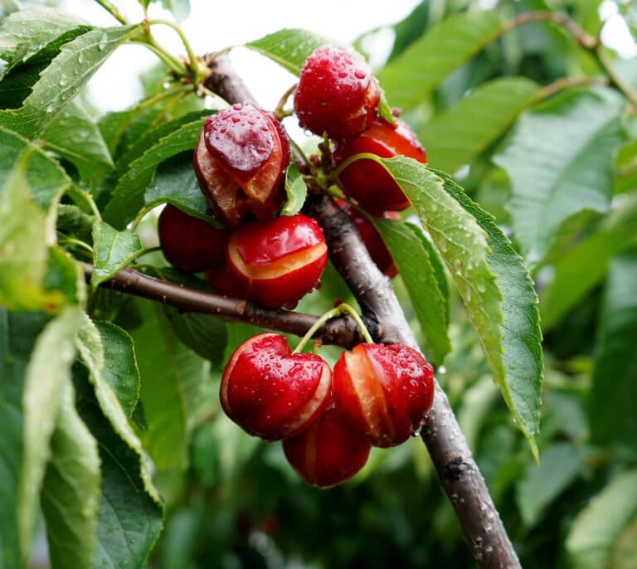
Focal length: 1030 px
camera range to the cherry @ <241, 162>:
21.9cm
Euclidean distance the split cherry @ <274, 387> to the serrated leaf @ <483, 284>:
5.1cm
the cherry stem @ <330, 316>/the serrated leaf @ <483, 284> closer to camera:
the serrated leaf
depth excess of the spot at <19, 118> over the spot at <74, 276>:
4.3cm
